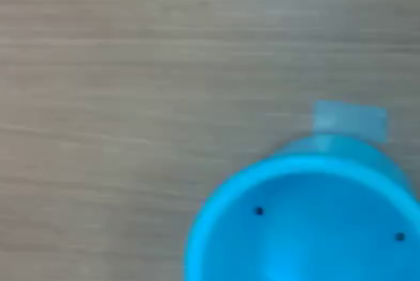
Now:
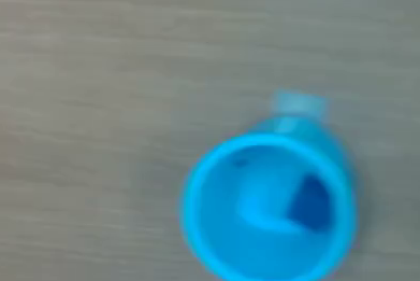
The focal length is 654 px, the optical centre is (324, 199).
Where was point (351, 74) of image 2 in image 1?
out of view
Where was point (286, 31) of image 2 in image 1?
[323, 11]
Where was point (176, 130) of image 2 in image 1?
[173, 165]
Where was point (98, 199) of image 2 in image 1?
[69, 269]
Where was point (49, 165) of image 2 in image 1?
out of view
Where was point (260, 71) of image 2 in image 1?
[288, 72]
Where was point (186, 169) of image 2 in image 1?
[189, 219]
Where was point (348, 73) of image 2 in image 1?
[415, 65]
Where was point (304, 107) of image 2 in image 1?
[352, 118]
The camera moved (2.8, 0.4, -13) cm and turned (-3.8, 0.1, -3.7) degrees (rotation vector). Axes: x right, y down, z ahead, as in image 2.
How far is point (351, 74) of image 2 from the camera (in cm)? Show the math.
Same point in image 1: out of view, so can't triangulate
Estimated depth ≈ 41.1 cm
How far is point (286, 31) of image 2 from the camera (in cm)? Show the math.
Same point in image 1: (323, 11)
Lens distortion: small
Corrected for the turn = (323, 11) rotated by (3.8, -0.1, 3.7) degrees = (336, -37)
Disparity in y = -37 - 31 = -68 px
Pixels from centre = -37 - 199 = -236 px
Depth = (focal length × move down - pixels from centre × move ahead) / disparity = (654 × 0.4 - (-236) × (-13)) / (-68) = (261.6 - 3068) / (-68) = -2806.4 / (-68) = 41.3 cm
